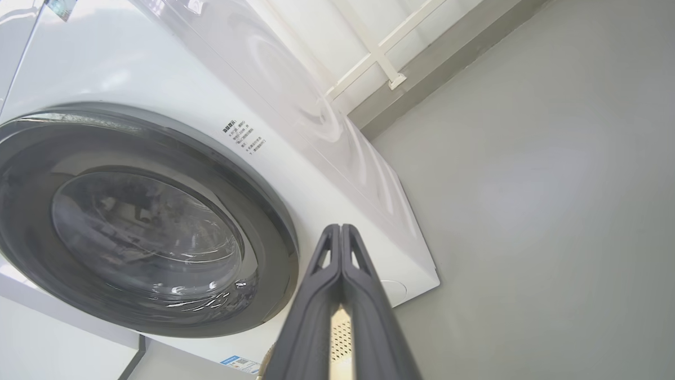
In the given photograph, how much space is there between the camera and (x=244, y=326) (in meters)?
0.505

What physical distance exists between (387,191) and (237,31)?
397 mm

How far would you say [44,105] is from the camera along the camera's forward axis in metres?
0.290

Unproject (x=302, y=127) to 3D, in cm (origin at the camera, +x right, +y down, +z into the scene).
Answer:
(-5.2, -9.1, 40.0)

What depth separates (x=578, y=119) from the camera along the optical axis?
55.5 cm

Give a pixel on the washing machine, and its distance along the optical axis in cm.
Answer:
(333, 171), 40.0 cm

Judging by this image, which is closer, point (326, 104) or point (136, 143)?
point (136, 143)

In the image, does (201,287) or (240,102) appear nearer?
(240,102)

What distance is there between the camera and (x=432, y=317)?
51.6 cm

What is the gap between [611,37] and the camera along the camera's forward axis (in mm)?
615

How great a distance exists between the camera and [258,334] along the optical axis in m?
0.590

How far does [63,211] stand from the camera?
15.36 inches

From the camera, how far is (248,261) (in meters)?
0.430

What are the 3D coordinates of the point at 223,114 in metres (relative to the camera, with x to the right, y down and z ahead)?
(-0.130, -0.086, 0.309)

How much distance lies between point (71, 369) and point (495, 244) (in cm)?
208.8

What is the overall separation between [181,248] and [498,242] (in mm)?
579

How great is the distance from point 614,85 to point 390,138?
611 millimetres

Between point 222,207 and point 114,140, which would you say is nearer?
point 114,140
